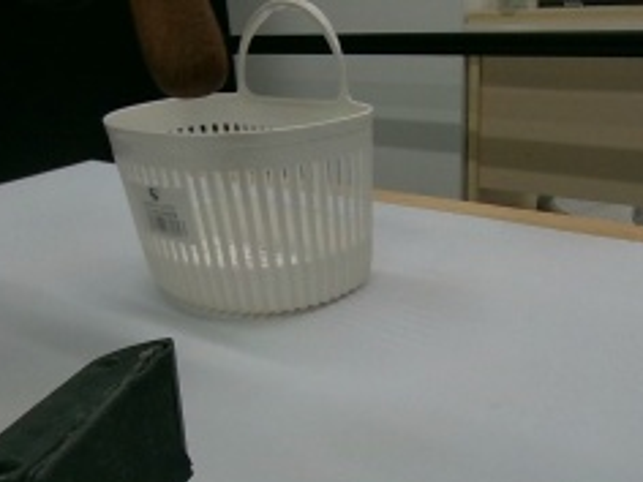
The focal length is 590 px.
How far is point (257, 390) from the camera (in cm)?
26.9
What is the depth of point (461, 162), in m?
1.55
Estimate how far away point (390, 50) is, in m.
1.21
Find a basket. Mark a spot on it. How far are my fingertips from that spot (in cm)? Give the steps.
Where the fingertips would meet: pixel (438, 360), depth ≈ 11.2 cm
Basket: pixel (246, 164), depth ≈ 28.7 cm
Ahead = object depth − fingertip depth = 28.7 − 11.2 = 17.5 cm
Right of the fingertips ≈ -7.9 cm
Down from the fingertips ≈ -8.5 cm
Straight-line distance = √(ahead² + right² + down²) = √(17.5² + (-7.9)² + (-8.5)²) = 21.0 cm
